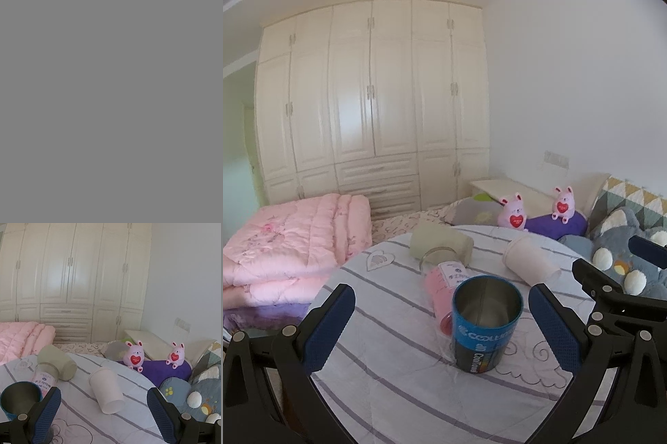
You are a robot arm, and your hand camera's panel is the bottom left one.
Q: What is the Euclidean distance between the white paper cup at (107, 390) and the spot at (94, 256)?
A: 195.5 cm
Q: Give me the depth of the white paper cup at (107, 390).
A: 26.1 cm
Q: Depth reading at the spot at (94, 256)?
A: 175.6 cm
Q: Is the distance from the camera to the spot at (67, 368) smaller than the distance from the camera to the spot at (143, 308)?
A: Yes
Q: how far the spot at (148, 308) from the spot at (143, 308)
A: 14.1 cm
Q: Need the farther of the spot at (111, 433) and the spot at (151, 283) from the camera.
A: The spot at (151, 283)
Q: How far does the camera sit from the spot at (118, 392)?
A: 26.1 cm
